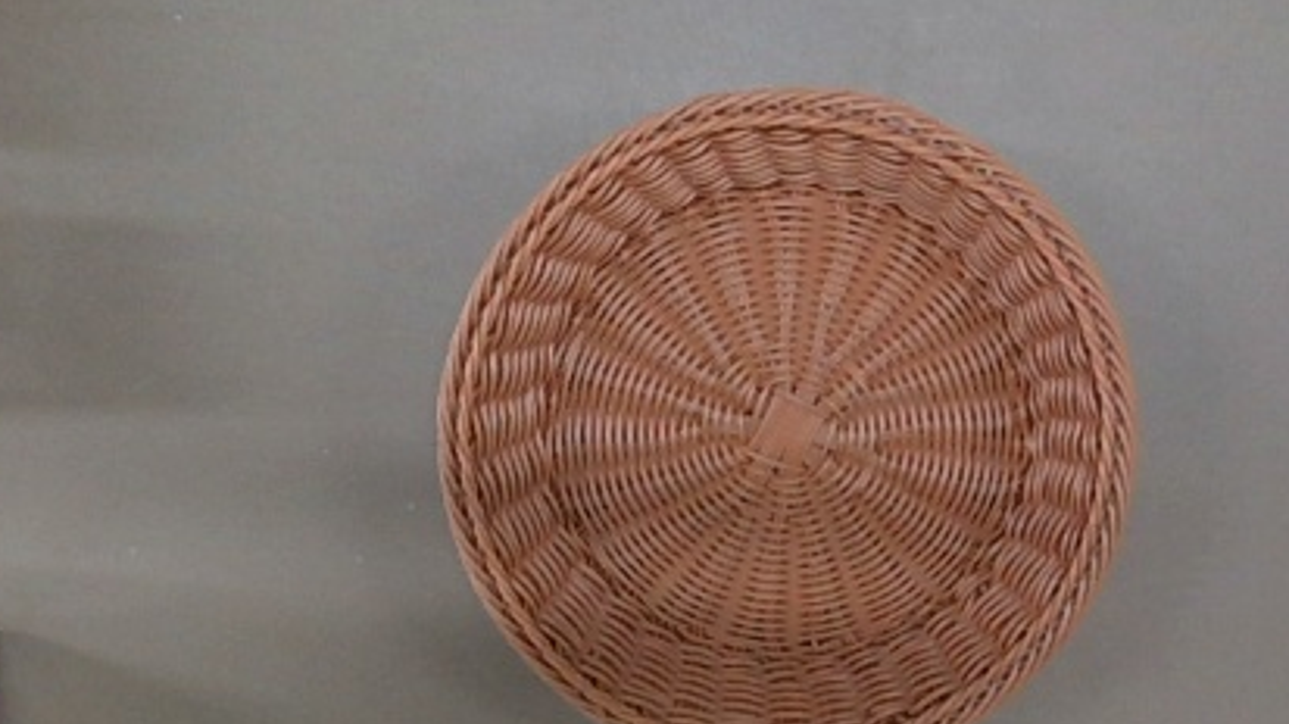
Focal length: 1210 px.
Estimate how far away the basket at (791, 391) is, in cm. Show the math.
True size ≈ 29.0 cm
Opposite edges: (441, 432), (1134, 432)
Size in pixels = 1134 − 441 = 693 px
Distance = focal length × true size / size in pixels = 1210 × 29.0 / 693 = 50.6 cm
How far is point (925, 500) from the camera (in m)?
0.559
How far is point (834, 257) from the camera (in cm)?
54.2
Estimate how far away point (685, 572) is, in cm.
56.0
